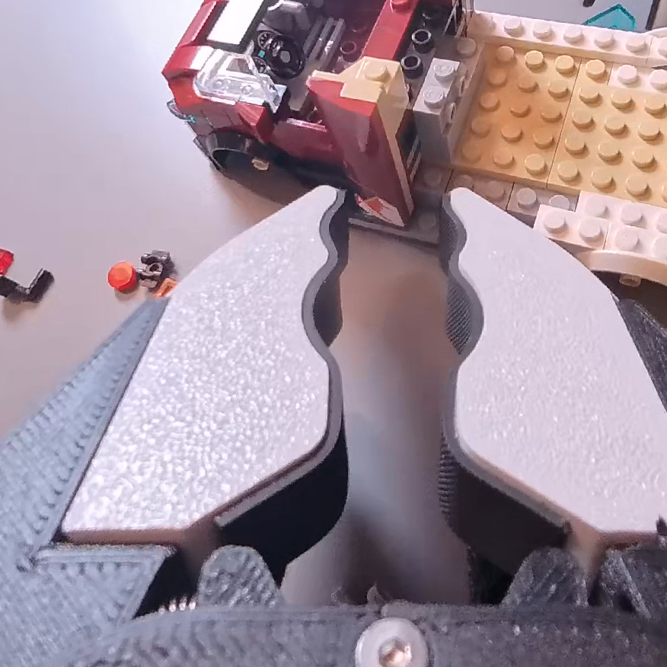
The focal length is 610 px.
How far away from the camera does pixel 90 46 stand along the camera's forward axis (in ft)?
0.722

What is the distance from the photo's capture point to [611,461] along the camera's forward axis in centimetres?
7.0

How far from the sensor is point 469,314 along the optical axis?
0.319 ft

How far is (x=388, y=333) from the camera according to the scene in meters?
0.160

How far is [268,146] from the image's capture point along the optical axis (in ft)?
0.512

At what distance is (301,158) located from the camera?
15.9cm

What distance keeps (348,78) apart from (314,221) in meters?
0.032

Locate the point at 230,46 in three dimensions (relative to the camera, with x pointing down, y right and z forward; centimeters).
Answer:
(-6.8, -2.3, 13.7)

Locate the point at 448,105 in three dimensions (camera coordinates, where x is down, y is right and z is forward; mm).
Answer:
(-53, 27, 133)

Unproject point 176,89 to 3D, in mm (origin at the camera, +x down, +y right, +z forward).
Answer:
(-66, -41, 160)

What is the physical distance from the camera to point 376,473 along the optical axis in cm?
15.1

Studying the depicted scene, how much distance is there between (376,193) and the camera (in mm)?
144

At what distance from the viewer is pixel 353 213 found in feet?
0.554
